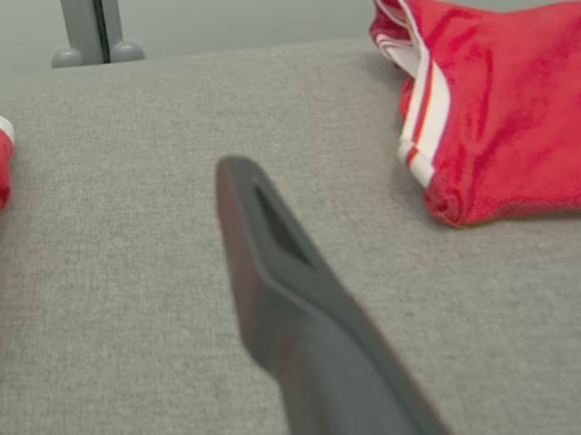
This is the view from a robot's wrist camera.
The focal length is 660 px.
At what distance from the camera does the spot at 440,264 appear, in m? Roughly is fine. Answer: 0.30 m
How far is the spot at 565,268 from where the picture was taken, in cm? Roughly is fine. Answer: 30 cm
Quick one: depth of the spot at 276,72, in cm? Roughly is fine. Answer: 43 cm
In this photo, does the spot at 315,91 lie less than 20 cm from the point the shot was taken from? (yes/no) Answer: No
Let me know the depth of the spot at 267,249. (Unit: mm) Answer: 92 mm
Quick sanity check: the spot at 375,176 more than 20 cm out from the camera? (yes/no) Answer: Yes
